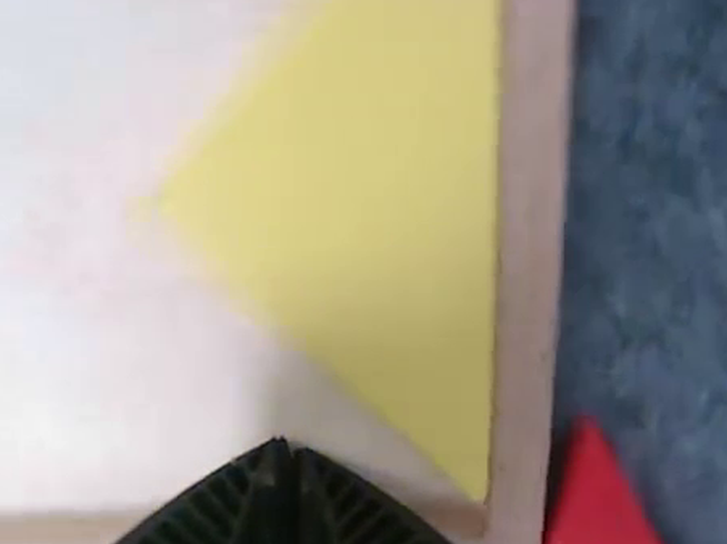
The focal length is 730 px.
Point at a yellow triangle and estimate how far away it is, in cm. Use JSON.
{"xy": [365, 205], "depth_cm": 10.6}
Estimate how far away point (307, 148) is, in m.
0.105
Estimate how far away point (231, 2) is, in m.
0.098
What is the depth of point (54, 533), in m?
0.122
